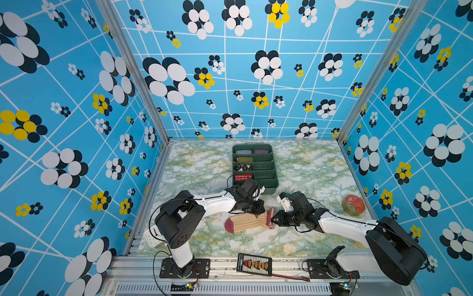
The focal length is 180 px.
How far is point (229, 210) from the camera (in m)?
0.640
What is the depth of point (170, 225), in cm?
47.2
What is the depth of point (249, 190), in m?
0.728
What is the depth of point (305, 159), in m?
1.117
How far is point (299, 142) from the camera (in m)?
1.215
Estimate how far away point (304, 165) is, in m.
1.088
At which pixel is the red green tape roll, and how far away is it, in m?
(355, 203), 0.895 m
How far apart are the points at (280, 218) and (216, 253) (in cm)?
32.1
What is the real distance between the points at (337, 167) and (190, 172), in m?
0.877
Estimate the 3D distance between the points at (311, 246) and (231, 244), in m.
0.357
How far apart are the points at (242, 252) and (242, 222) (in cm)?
12.5
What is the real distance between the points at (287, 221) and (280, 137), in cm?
64.2
